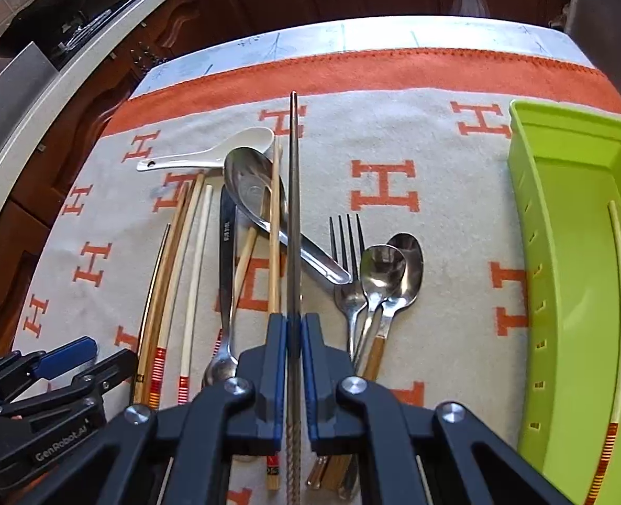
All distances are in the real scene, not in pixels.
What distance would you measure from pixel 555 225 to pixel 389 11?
862mm

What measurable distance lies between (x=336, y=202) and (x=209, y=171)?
12.0 centimetres

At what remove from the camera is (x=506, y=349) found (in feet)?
0.484

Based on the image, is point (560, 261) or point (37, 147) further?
point (37, 147)

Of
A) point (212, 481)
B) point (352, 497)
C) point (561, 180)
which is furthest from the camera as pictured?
point (561, 180)

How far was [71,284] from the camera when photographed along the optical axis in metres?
0.249

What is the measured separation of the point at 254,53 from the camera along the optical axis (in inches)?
13.96

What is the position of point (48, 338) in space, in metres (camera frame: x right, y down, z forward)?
(-0.254, 0.089, 0.228)

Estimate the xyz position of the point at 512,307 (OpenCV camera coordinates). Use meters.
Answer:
(0.116, 0.032, 0.156)

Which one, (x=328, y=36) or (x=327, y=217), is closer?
(x=327, y=217)

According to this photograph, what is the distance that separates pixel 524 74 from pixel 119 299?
0.430 metres

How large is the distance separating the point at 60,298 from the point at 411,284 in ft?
1.035

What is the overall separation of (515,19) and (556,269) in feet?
3.219

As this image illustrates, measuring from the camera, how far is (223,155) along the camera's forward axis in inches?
10.08

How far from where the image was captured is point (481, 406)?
0.454 ft

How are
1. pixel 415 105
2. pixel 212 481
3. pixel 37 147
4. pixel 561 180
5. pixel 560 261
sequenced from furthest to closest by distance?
pixel 37 147 → pixel 415 105 → pixel 561 180 → pixel 560 261 → pixel 212 481

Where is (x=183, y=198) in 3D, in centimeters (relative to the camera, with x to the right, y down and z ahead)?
(-10.7, -4.5, 25.2)

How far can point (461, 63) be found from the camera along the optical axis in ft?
0.830

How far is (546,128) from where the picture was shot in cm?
16.6

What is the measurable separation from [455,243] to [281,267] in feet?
0.360

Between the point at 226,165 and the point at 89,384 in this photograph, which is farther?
the point at 226,165

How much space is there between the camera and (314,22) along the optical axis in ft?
2.522

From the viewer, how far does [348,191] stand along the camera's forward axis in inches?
8.55
